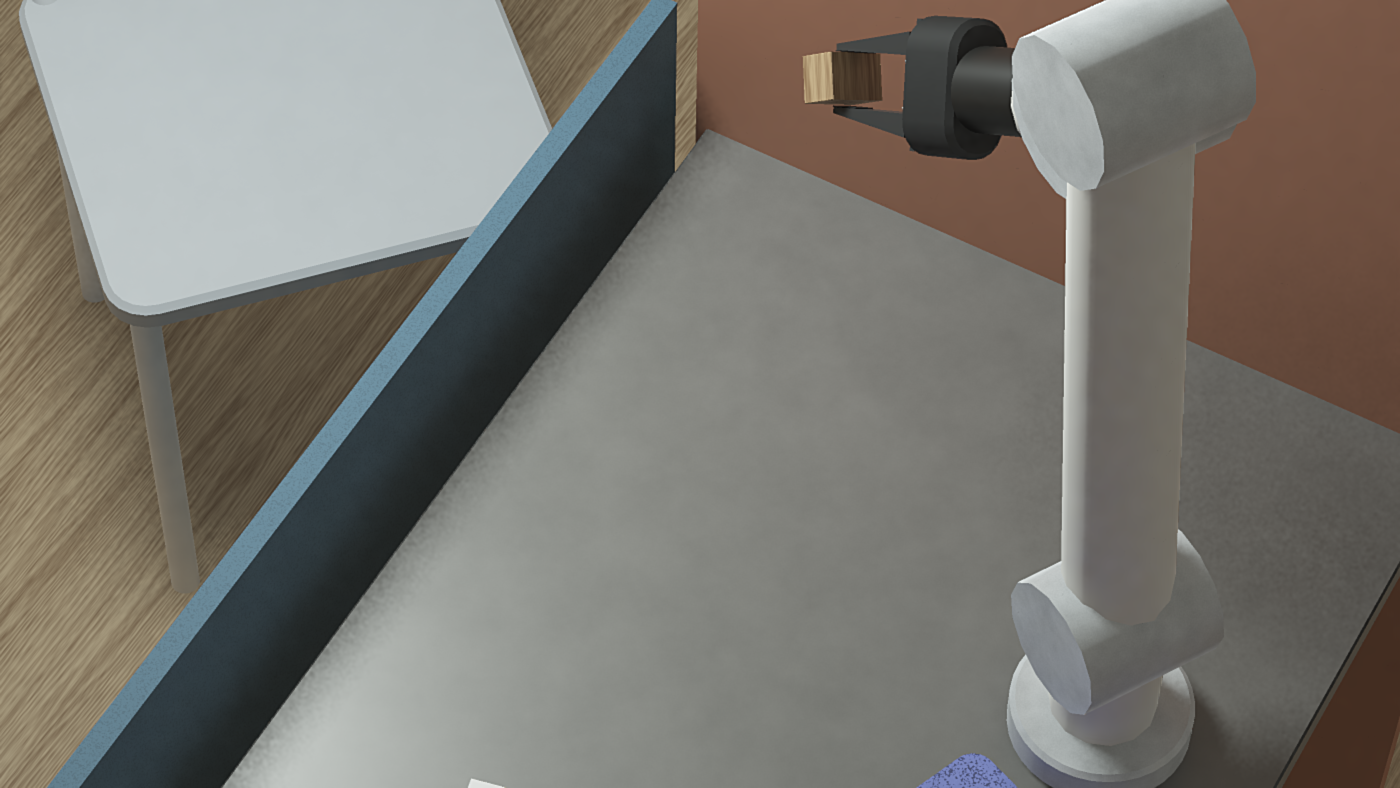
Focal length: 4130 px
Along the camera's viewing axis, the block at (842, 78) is 3.03 meters out.
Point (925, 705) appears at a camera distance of 3.13 meters.
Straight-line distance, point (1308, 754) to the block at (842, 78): 0.97 meters.
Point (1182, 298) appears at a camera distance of 2.73 meters.
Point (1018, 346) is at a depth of 3.34 meters.
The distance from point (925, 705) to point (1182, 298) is 0.52 meters.
